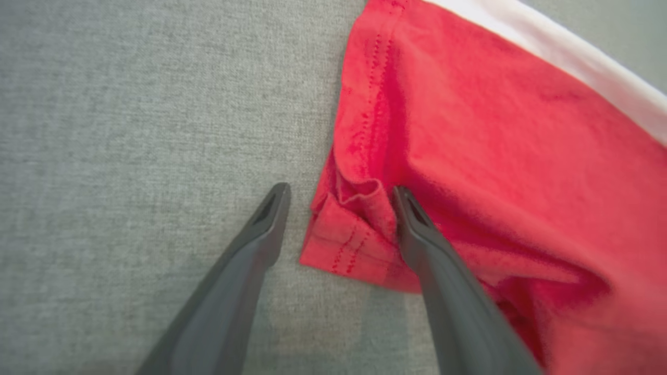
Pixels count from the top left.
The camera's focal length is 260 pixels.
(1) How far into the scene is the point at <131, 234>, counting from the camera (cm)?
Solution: ~8.2cm
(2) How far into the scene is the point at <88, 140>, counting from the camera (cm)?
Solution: ~8.5cm
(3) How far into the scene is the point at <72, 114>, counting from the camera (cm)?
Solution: ~8.6cm
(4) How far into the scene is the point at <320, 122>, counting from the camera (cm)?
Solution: ~10.9cm
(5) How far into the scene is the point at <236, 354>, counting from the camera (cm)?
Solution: ~6.1cm
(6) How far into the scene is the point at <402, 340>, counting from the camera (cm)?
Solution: ~9.6cm
